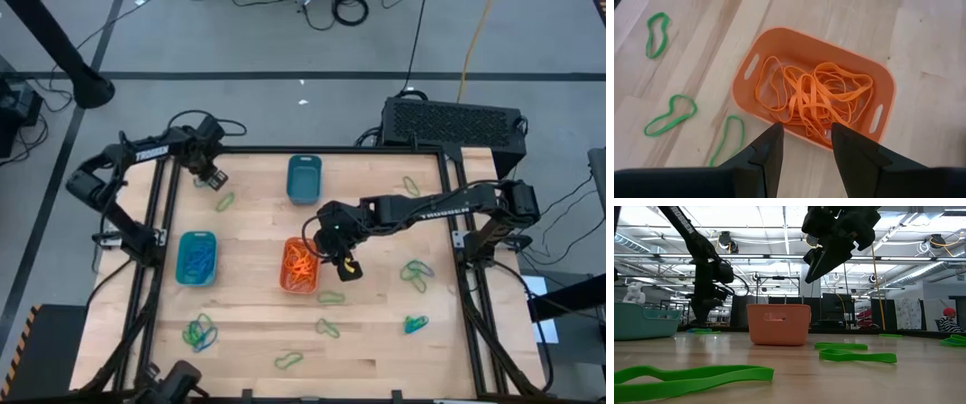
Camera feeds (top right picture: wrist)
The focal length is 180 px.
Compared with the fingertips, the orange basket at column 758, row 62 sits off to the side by 0.049 m left.
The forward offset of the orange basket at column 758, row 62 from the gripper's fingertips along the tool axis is 0.116 m.
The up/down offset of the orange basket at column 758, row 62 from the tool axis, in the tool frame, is 0.024 m up.
